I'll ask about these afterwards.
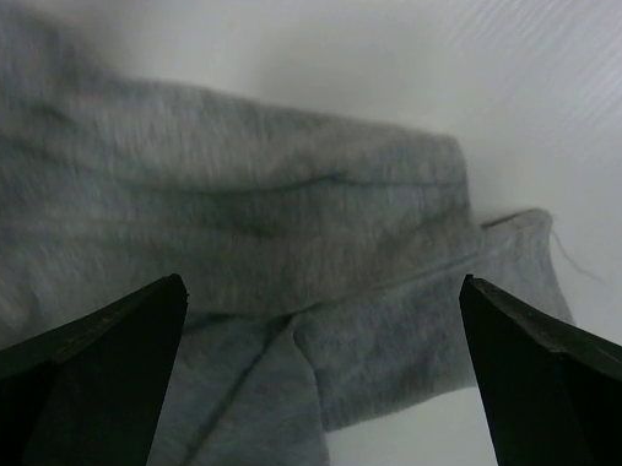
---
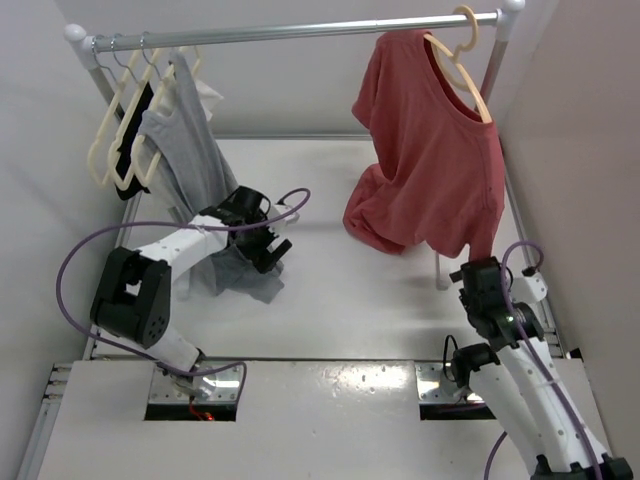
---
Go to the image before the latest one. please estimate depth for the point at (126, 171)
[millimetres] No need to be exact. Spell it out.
One hundred eighty millimetres.
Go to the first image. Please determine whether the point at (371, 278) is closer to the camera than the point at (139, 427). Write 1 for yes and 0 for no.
0
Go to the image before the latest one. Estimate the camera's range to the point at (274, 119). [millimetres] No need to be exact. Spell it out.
One hundred seventy-six millimetres.
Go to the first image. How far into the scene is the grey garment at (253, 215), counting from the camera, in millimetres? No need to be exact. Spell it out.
One hundred eighty-four millimetres.
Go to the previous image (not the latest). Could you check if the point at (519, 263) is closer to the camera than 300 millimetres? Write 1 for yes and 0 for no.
1
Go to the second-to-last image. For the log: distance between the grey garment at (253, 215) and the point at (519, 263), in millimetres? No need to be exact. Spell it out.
One hundred four millimetres.
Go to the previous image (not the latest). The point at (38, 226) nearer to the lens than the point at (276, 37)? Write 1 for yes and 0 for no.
0
